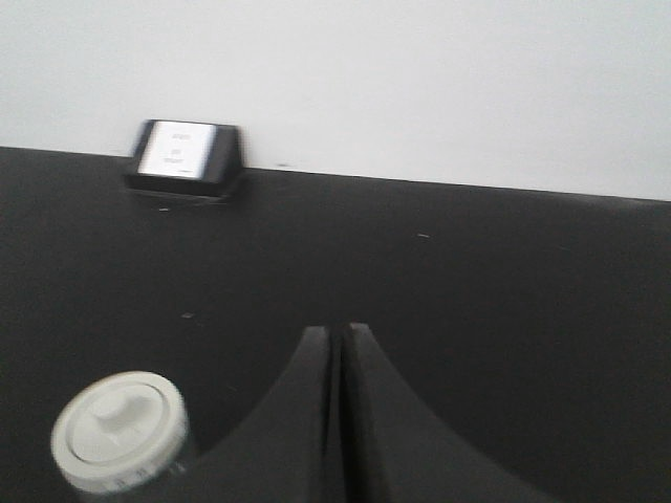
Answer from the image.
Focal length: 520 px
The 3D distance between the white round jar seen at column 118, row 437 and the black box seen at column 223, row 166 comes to 17.9 in.
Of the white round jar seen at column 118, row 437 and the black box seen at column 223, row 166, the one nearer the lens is the white round jar.
